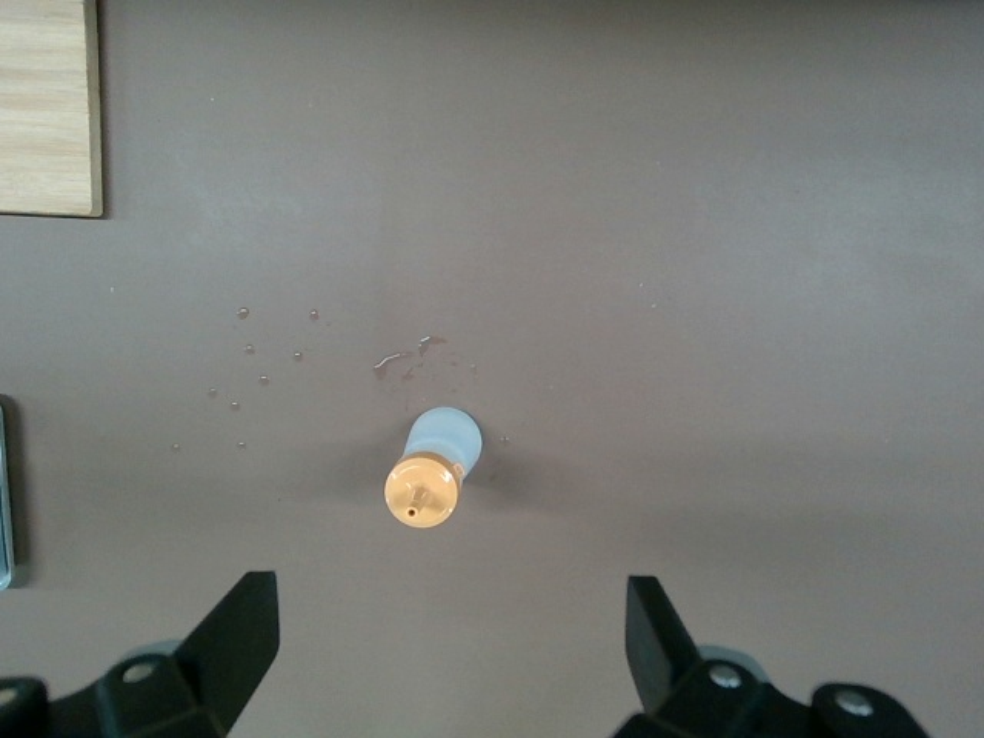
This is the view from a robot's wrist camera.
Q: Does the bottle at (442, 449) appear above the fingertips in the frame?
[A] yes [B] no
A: [A]
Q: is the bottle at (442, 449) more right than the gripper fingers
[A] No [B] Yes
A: [A]
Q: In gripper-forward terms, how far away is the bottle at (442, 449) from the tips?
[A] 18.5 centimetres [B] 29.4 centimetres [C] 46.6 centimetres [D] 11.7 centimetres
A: [B]
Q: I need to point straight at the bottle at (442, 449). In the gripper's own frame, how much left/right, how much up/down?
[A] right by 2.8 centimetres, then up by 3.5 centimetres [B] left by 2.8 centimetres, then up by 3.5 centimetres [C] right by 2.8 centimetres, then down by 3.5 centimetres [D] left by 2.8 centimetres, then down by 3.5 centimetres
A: [D]
